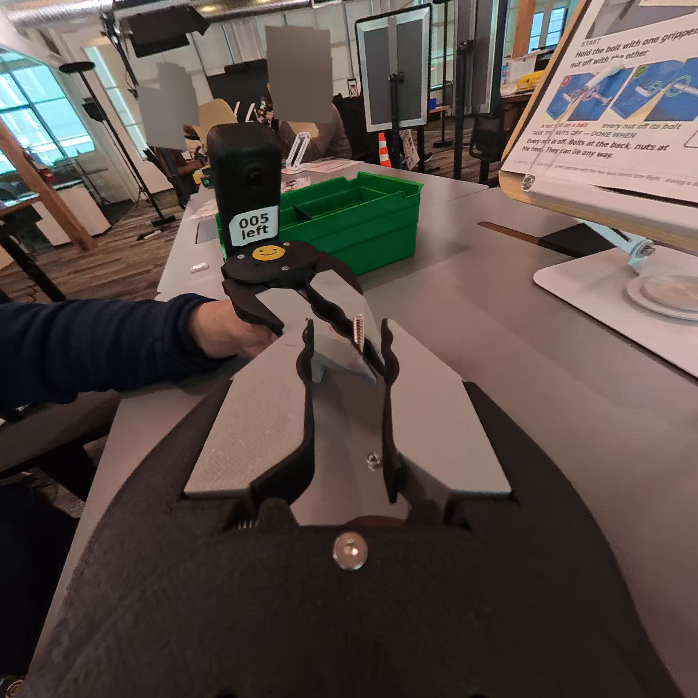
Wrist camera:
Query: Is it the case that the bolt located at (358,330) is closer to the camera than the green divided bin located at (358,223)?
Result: Yes.
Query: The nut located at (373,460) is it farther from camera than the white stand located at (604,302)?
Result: No.
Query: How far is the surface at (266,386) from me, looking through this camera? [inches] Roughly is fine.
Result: Close to 4 inches.
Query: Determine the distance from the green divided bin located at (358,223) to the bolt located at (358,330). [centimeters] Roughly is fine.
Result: Somewhere around 28 centimeters.
